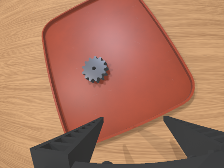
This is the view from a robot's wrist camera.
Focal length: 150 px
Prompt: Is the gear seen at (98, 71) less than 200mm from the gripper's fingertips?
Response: yes

